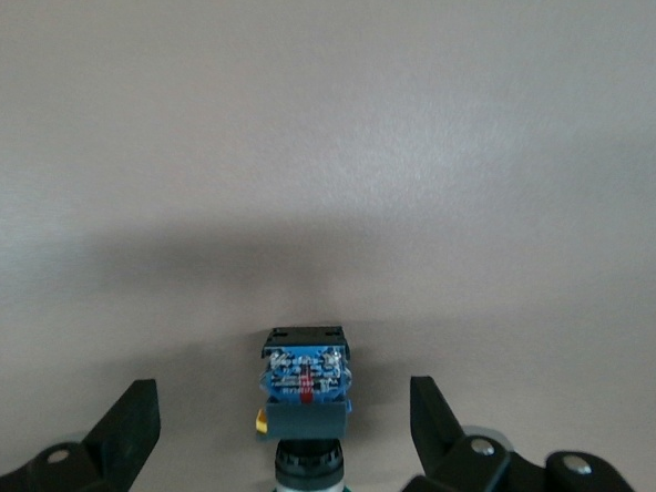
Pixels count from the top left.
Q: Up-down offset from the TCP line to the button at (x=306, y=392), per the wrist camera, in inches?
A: 0.2 inches down.
